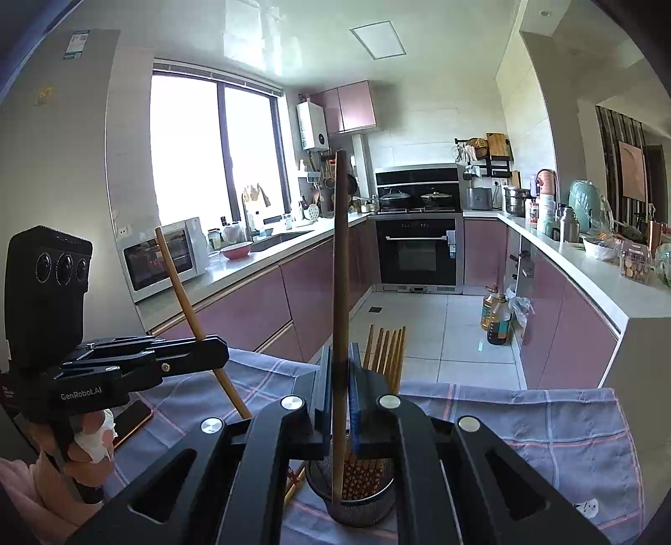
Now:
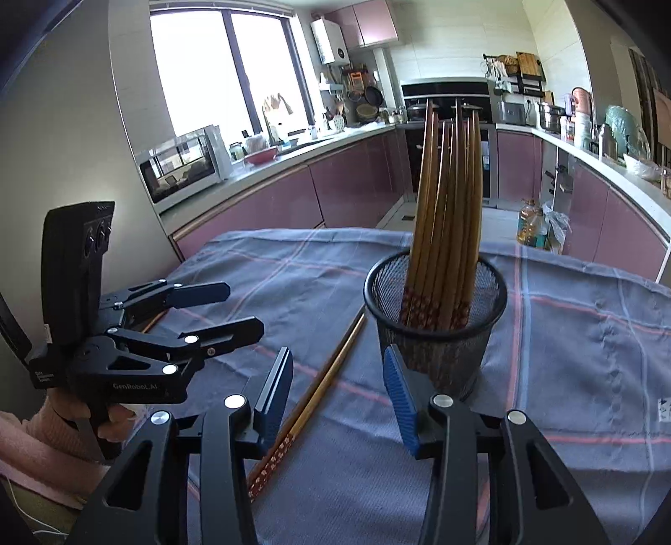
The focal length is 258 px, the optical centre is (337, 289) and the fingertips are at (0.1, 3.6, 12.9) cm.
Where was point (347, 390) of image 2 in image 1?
[299, 508]
